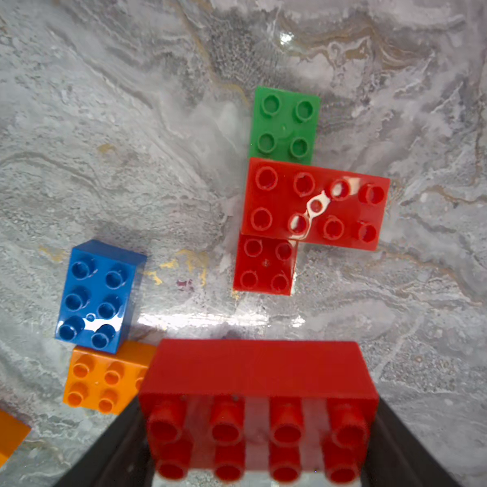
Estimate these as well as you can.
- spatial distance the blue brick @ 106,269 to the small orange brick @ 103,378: 5.6 centimeters
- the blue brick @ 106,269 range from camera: 13.9 centimeters
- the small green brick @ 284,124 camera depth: 13.2 centimeters
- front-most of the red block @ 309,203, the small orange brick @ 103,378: The red block
